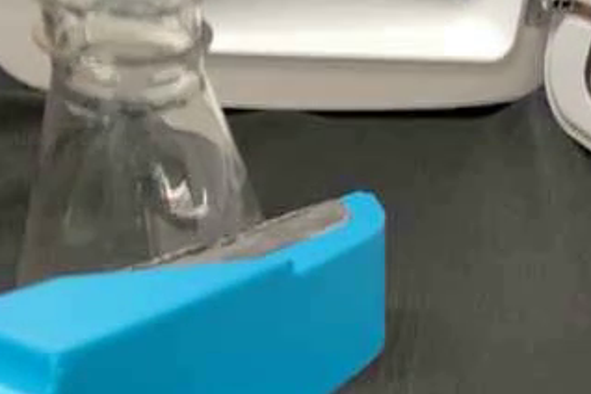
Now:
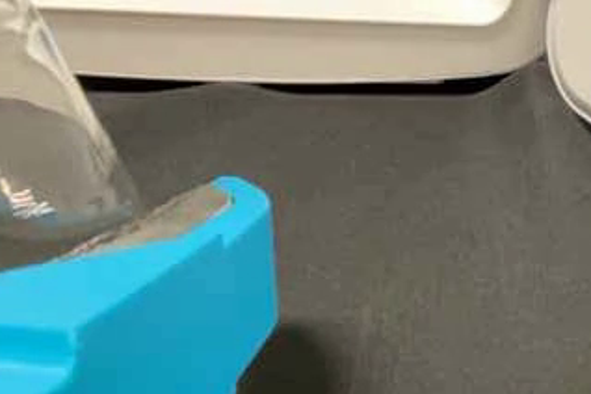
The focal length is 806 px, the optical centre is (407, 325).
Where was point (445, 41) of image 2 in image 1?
[460, 75]
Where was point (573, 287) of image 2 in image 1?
[561, 272]
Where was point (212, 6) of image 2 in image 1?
[269, 48]
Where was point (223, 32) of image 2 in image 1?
[278, 69]
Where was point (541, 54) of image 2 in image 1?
[540, 85]
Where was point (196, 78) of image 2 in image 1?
[254, 107]
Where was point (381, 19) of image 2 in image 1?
[407, 57]
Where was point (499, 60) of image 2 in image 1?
[505, 90]
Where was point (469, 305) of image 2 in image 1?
[477, 285]
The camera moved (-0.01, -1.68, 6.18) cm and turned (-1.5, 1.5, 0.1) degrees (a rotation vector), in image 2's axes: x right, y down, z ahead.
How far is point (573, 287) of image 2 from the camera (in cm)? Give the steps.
Match in image 1: (561, 272)
Lens distortion: small
Corrected for the turn = (561, 272) rotated by (1.5, -1.5, -0.1) degrees = (539, 251)
Disparity in y = 251 − 287 = -36 px
Pixels from centre = 251 − 325 = -74 px
Depth = (focal length × move down − pixels from centre × move ahead) / disparity = (806 × (-1.68) − (-74) × 6.18) / (-36) = (-1354.08 − (-457.32)) / (-36) = -896.76 / (-36) = 24.9 cm
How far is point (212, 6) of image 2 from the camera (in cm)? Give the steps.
Match in image 1: (269, 48)
Lens distortion: small
Corrected for the turn = (269, 48) rotated by (1.5, -1.5, -0.1) degrees = (245, 23)
Disparity in x = 245 − 212 = 33 px
Pixels from centre = 245 − 407 = -162 px
Depth = (focal length × move right − pixels from centre × move ahead) / disparity = (806 × (-0.01) − (-162) × 6.18) / 33 = (-8.06 − (-1001.16)) / 33 = 993.1 / 33 = 30.1 cm
